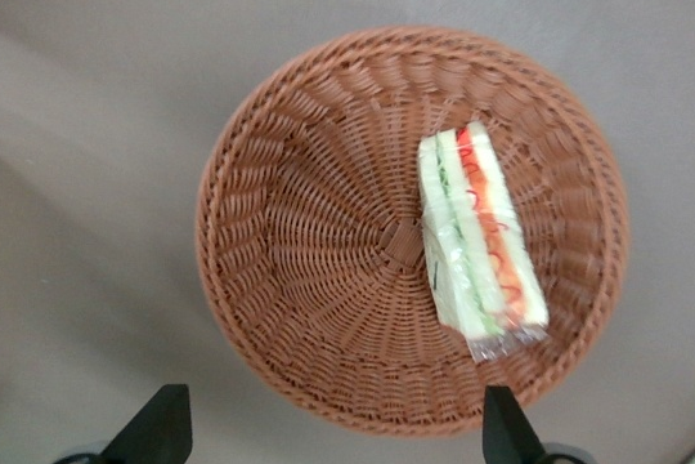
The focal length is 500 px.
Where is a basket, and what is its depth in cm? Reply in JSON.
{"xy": [310, 239], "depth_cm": 38.4}
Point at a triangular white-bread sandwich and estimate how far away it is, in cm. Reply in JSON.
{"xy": [487, 294], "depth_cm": 27.3}
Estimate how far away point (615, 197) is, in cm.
31.8
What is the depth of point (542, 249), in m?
0.375
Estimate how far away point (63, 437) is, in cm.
48.5
